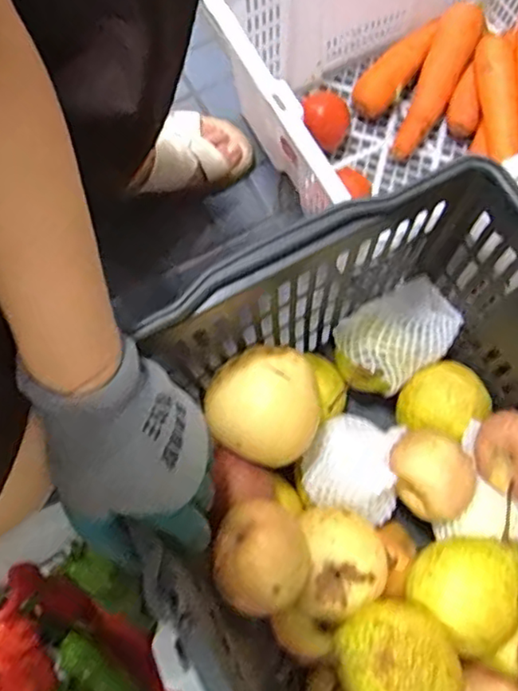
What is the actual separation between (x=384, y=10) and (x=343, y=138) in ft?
0.494

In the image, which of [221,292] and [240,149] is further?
[240,149]

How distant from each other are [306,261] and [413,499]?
232 millimetres

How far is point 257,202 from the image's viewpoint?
66.8cm

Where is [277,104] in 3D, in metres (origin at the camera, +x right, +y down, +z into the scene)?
(0.016, -0.198, 0.487)

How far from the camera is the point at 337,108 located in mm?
660

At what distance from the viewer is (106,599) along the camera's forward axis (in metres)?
0.500

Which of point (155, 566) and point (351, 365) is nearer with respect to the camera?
point (155, 566)

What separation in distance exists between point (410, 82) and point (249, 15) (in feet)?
0.728

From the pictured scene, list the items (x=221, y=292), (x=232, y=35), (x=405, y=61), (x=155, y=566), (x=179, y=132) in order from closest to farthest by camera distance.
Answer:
(x=155, y=566), (x=221, y=292), (x=232, y=35), (x=179, y=132), (x=405, y=61)

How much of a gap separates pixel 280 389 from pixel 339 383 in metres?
0.107

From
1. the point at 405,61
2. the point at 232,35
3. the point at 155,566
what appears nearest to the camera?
the point at 155,566

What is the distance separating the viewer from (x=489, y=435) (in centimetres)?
50.2

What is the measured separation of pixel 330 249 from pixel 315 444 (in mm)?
186

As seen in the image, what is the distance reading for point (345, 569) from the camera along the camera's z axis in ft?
1.486

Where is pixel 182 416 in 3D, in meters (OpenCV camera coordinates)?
(-0.044, 0.039, 0.368)

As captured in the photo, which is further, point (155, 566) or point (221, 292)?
point (221, 292)

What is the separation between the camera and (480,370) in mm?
547

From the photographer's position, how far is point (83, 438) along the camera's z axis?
0.330 metres

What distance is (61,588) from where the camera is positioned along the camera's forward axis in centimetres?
53.3

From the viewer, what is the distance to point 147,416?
347mm

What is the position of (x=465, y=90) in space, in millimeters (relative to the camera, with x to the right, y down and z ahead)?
(227, -280, 645)

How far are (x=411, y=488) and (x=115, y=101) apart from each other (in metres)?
0.361
